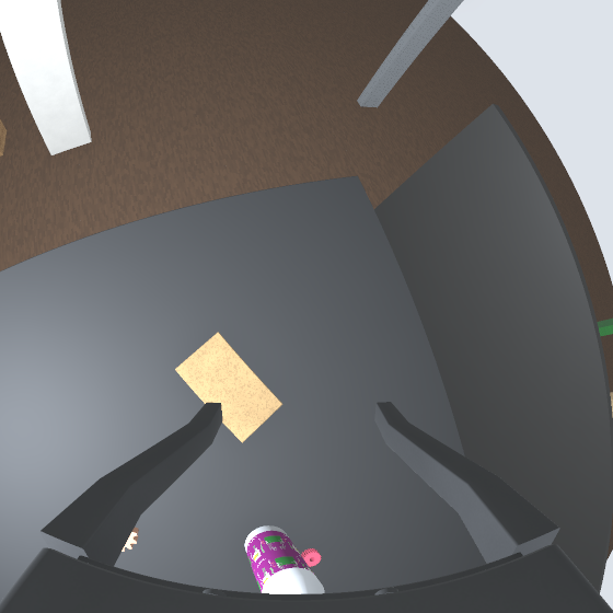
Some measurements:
Prompt: left or right for the bottle at pixel 279,564
Response: left

Prompt: Before grasping the gear at pixel 311,556, what lateral and vertical alignment move is needed (cm)? Roughly is fine. Don't use digits.
Response: one centimetre to the right / twenty-nine centimetres down

Prompt: What is the distance between the camera and the bottle at pixel 279,564 (cm)? Roughly is fine. Don't use digits.
Response: twenty-four centimetres

Prompt: Sideways distance, fingertips to the box at pixel 229,386 (cm)? Roughly is fine. Don't use digits.
Response: eight centimetres to the left

Prompt: How far is point 360,231 from the end effector fingertips (cm)? Roughly is fine. Don't use digits.
Response: thirty-seven centimetres

Prompt: Along the gripper's forward direction, how far do the fingertips have left to the gear at pixel 311,556 (cm)? Roughly is fine. Don't use digits.
Response: fourteen centimetres

Prompt: how far left-right is point 103,380 relative to the hand
Answer in cm. Roughly is fine. Don't use digits.
Response: twenty-three centimetres to the left

